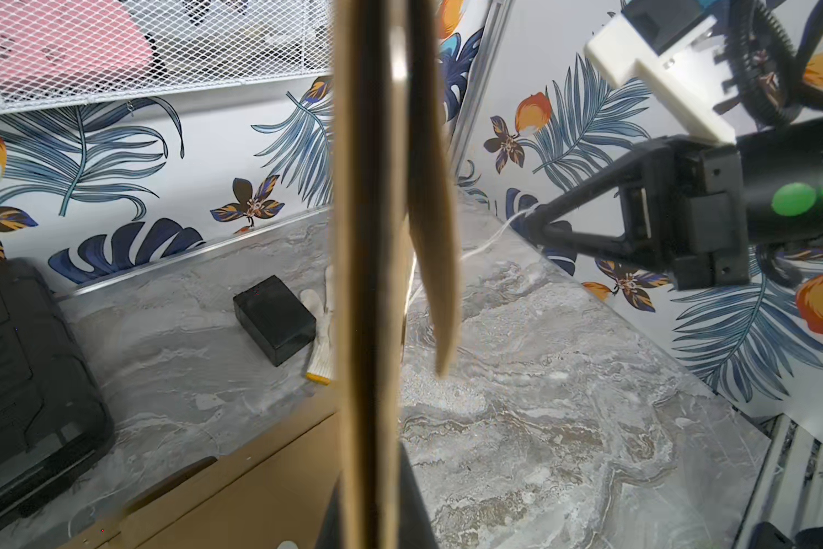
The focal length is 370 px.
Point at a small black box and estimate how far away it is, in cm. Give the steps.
Position in the image: (278, 321)
Opposite edges: (251, 288), (300, 348)
Apparent size = √((300 - 251)² + (348 - 288)²) = 77 px
Physical size ≈ 10.9 cm
Depth = focal length × physical size / apparent size = 370 × 10.9 / 77 = 52.4 cm
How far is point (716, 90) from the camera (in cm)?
20.2
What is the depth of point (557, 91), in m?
0.71
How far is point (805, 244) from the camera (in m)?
0.19
